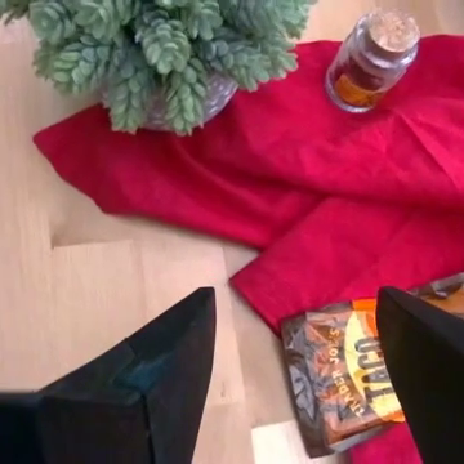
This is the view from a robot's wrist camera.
Question: Keeping the spiky green plant visible while masking the brown packet located at (347, 405), from which side of the image should a card slide in: left or right?
A. right
B. left
Answer: A

Question: If the wrist camera were remounted upside down, on which side of the spiky green plant would the gripper show up in its photos, left or right?
A. left
B. right
Answer: A

Question: Rotate this image 180 degrees: would the spiky green plant then appear higher than the brown packet located at (347, 405)?
A. yes
B. no
Answer: B

Question: Which of the brown packet located at (347, 405) or the spiky green plant sits with a smaller gap to the image's lower border?
A. the spiky green plant
B. the brown packet
Answer: B

Question: Which fits the blank to make this true, farther from or closer to: 'the spiky green plant is ___ the camera than the brown packet located at (347, 405)'?
A. closer to
B. farther from
Answer: A

Question: In a depth map coloured red for near and blue for far, would the spiky green plant be bluer than the brown packet located at (347, 405)?
A. no
B. yes
Answer: A

